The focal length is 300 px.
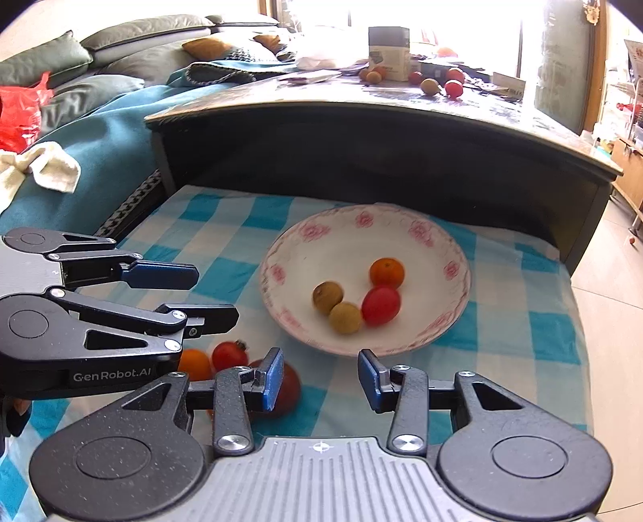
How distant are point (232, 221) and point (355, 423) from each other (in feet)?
0.955

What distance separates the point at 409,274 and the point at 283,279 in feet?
0.384

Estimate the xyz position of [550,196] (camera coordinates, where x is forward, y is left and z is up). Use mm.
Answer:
(252, -258, 98)

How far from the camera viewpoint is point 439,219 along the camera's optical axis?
0.312 metres

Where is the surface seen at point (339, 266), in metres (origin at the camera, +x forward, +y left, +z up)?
(0.291, -0.017, 0.017)

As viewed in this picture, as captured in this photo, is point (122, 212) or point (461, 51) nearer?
point (122, 212)

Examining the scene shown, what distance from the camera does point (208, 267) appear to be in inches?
12.48

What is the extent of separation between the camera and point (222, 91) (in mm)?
484

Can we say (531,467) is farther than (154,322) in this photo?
No

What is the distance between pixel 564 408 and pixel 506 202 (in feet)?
0.750

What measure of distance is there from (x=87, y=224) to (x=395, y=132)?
1.364 feet

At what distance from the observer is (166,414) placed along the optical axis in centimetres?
6.2

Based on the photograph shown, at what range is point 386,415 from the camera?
0.193 m

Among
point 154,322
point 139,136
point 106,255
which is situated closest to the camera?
point 154,322

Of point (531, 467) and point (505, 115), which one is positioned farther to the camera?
point (505, 115)

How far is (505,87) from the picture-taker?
0.515 metres

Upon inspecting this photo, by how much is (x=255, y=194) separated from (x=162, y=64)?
3.447 ft

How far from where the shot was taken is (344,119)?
282 millimetres

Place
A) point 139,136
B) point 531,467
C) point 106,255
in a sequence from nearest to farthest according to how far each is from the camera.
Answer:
point 531,467 → point 106,255 → point 139,136

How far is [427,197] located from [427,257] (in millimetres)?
87

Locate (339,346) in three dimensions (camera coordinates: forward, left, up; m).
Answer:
(0.217, -0.013, -0.046)

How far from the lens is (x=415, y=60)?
466 mm

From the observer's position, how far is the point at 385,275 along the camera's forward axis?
250 millimetres
